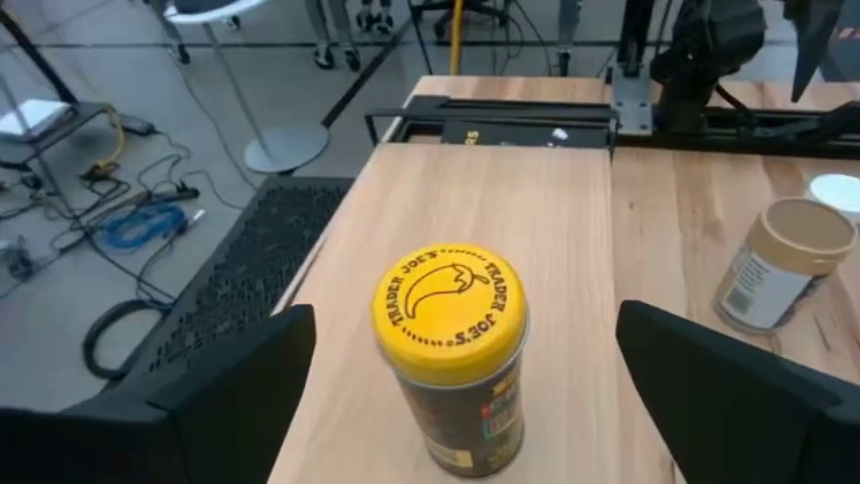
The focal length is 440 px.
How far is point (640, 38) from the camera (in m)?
0.638
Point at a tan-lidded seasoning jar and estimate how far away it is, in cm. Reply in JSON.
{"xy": [801, 237], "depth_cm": 31.1}
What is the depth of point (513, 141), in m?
0.562
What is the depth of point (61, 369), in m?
1.336
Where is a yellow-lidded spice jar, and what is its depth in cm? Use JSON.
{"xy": [449, 297], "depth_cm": 13.2}
